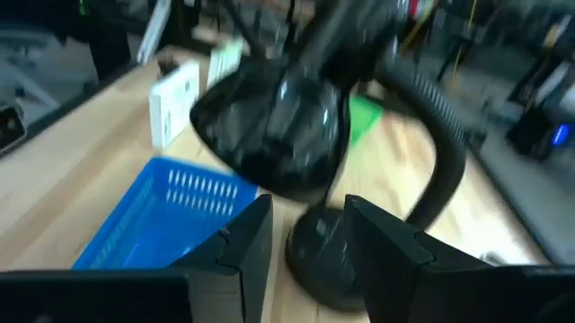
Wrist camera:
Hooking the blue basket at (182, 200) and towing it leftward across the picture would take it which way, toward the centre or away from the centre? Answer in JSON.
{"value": "away from the centre"}
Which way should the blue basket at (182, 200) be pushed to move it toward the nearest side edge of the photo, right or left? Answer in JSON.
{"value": "left"}
